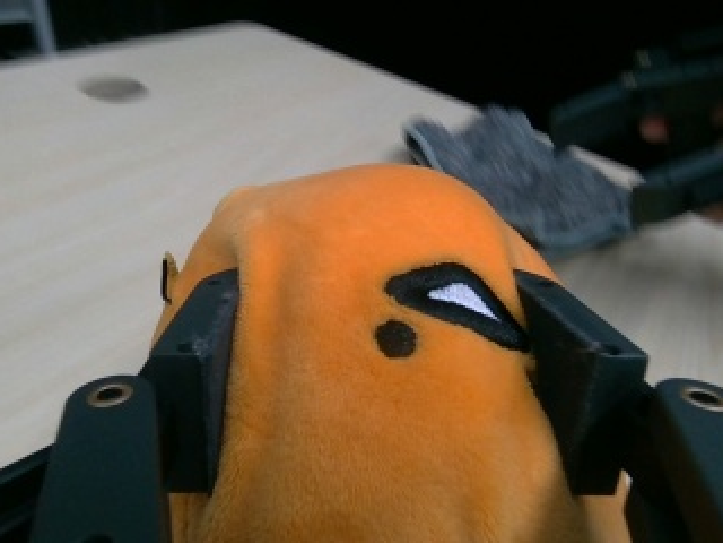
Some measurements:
> Find the distance between the point at (455, 197) and the camera. A rough figure will do.
107 millimetres
> From the camera's point of view, which is nearer: the point at (39, 437) or the point at (703, 82)?
the point at (39, 437)
> Between the point at (355, 356) and the point at (224, 53), which is nearer the lens?
the point at (355, 356)
> Depth to the point at (590, 326), please. A rough figure will do.
77 millimetres
